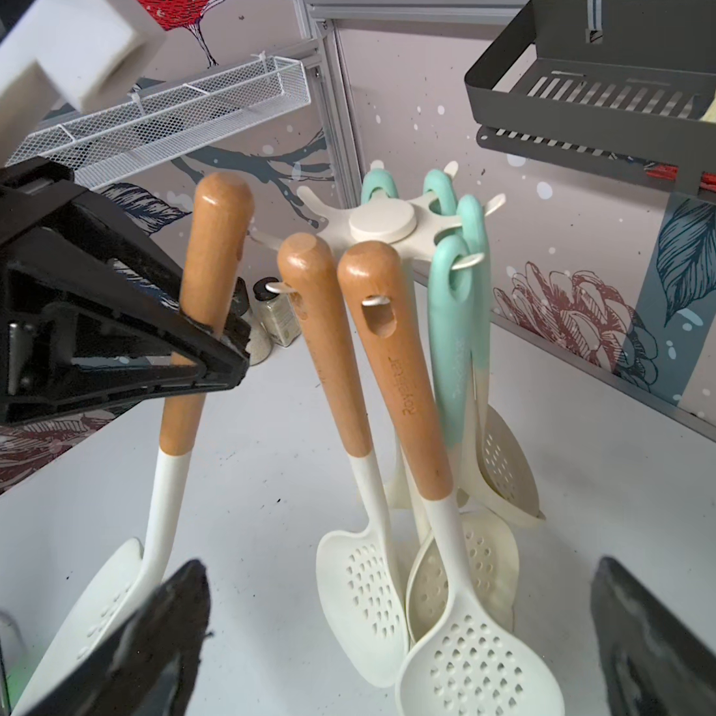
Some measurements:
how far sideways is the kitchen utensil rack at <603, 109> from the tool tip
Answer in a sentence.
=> Measured sideways from the fingers, the position of the kitchen utensil rack at <603, 109> is 14.4cm right.
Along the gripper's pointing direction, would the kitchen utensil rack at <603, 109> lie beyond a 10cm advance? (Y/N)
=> Y.
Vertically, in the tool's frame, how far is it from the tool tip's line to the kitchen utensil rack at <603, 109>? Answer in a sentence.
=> The up/down offset of the kitchen utensil rack at <603, 109> from the tool axis, in the end effector's frame, is 7.9cm up.
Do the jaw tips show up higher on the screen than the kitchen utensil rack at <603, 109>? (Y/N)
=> N.
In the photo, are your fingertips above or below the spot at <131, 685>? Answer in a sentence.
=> In the photo, the fingertips are above the spot at <131, 685>.
